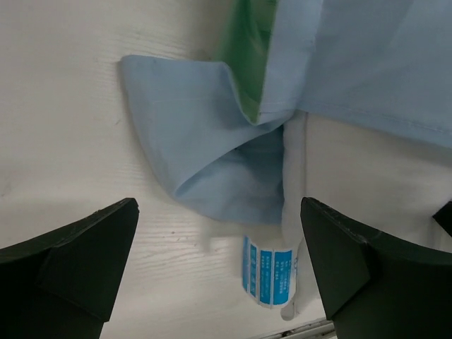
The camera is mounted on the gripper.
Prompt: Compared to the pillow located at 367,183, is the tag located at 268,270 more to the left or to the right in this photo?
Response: left

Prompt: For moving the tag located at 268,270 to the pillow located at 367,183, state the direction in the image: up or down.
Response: up

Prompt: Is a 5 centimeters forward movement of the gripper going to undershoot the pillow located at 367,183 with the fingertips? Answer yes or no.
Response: No.

